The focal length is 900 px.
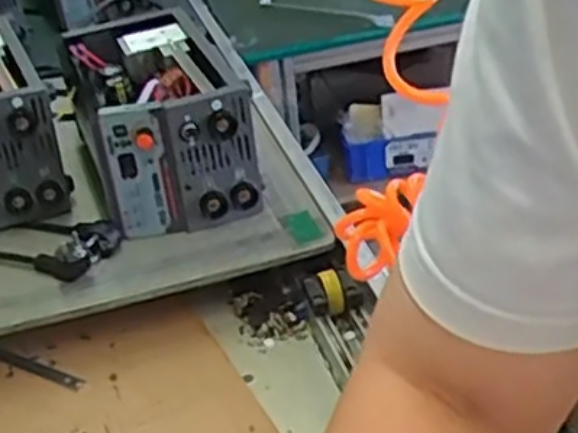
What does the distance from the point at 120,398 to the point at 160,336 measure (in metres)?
0.086

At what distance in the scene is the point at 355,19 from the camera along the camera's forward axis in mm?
1398

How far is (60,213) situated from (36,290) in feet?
0.438

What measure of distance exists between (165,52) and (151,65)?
25 mm

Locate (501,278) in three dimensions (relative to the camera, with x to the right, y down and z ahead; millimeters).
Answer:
(68, 20, 287)

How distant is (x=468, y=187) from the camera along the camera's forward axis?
28.7cm

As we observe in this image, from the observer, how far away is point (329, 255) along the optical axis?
3.082 feet

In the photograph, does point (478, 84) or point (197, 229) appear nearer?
point (478, 84)

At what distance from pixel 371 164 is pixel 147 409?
87.8 cm

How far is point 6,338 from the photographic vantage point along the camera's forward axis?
921mm

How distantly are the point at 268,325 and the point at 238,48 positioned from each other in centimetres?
56.0

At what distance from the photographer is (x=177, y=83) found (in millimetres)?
991

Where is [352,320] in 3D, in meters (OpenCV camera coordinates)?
(0.065, 0.106, 0.912)

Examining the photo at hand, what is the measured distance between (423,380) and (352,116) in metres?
1.349

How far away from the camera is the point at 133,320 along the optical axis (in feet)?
3.121

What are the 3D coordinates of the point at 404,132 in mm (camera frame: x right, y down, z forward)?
(210, -152, 1629)

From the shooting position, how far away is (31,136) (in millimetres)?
969

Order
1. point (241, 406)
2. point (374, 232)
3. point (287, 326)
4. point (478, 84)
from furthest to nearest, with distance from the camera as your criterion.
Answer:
point (287, 326) > point (241, 406) > point (374, 232) > point (478, 84)

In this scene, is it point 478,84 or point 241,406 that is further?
point 241,406

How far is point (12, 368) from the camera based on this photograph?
36.29 inches

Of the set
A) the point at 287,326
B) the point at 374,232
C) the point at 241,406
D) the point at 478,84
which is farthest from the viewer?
the point at 287,326

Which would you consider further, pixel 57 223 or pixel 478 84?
pixel 57 223

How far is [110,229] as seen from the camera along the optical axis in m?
0.945
